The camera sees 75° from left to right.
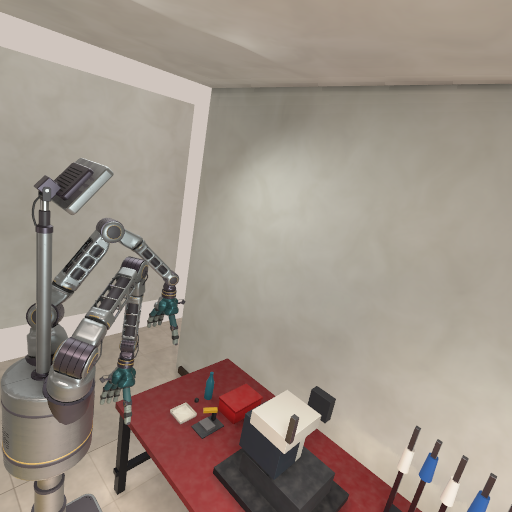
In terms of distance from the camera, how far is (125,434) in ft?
7.548

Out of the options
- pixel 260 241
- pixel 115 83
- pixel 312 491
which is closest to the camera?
pixel 312 491

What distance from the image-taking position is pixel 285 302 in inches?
106.68

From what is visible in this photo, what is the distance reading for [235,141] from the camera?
9.730 ft

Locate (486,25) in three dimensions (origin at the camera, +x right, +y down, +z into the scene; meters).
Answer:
(0.780, -0.780, 1.131)

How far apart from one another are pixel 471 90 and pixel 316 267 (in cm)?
137.5

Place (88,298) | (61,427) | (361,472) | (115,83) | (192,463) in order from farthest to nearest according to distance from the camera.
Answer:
(88,298) → (115,83) → (361,472) → (192,463) → (61,427)

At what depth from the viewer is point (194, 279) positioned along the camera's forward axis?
355.8 centimetres

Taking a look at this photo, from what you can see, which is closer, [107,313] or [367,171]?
[107,313]

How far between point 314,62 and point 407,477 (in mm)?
2573

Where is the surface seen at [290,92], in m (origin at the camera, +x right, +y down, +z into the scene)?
(0.260, -1.231, 2.517)

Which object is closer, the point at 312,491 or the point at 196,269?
the point at 312,491

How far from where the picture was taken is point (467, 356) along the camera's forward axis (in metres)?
1.838

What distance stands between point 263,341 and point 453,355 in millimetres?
1483

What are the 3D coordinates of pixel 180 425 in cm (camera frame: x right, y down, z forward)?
(-48.6, 109.2, 215.2)

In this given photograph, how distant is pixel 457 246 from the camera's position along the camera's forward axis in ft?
6.004

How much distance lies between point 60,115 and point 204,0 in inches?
127.23

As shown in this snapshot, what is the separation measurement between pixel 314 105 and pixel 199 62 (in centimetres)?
85.0

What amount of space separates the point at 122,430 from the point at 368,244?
2073 mm

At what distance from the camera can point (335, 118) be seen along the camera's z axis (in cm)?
227.7

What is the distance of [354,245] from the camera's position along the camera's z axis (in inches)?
88.66

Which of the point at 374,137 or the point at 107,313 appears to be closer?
the point at 107,313

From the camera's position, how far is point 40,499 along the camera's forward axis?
156.3 cm
